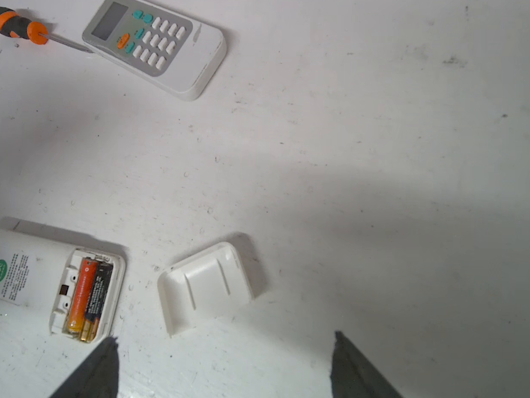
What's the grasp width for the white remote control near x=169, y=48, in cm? Roughly 5.6 centimetres.
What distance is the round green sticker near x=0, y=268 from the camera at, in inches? It's about 8.2 inches away.
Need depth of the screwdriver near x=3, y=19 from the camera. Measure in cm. Roughly 29.0 centimetres.
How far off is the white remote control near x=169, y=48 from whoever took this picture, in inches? About 8.6 inches from the camera.
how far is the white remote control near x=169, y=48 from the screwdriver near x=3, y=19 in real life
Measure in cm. Estimated: 20.3 centimetres.
